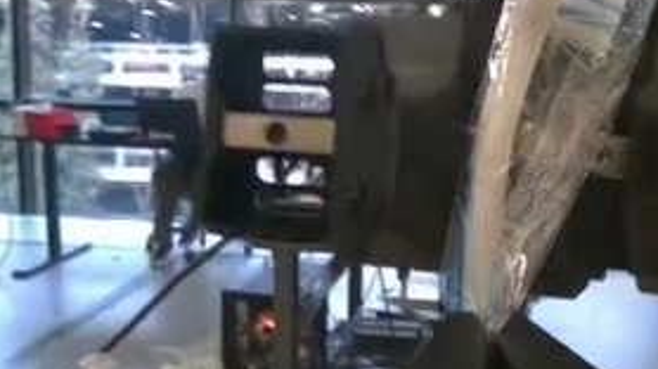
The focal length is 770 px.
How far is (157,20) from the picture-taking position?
467.6cm

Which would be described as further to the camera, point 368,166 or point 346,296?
point 346,296

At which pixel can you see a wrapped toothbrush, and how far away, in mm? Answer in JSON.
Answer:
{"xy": [555, 22], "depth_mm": 112}

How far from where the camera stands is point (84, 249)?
4783 mm

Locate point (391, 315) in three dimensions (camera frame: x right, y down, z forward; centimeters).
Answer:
(25.1, 51.5, 298.4)

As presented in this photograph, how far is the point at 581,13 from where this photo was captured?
113 mm

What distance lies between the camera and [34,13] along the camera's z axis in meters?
4.808

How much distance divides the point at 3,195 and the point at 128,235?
94.7 cm

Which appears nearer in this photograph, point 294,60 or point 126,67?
point 294,60

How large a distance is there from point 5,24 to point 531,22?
5198 millimetres

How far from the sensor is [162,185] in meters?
4.274

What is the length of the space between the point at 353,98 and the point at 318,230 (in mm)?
43

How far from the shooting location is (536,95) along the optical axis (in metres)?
0.110

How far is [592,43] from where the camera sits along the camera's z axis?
0.374 ft

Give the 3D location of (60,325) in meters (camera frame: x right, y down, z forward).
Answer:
(-1.215, 0.648, 3.647)

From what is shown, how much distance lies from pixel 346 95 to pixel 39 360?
3.360 meters

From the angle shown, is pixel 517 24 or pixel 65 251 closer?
pixel 517 24

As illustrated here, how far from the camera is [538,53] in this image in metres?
0.111
